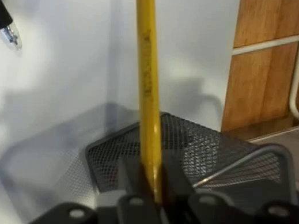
Measured from the camera, pixel [63, 146] is 0.296 m away.
Pixel [27, 134] has a depth from the camera of 0.281 m.
Pixel [38, 139] sits 0.286 m from the camera.
Pixel [166, 110] and pixel [25, 218] are 0.133 m apart.
Pixel [275, 71] lies at a distance from pixel [103, 145] of about 1.136 m.
distance from pixel [63, 146] to pixel [38, 139] is roughly 0.019 m
Depth-wise, pixel [275, 71] exceeds pixel [103, 145] by 1.056 m.
Pixel [166, 110] appears at a camera distance of 0.321 m.
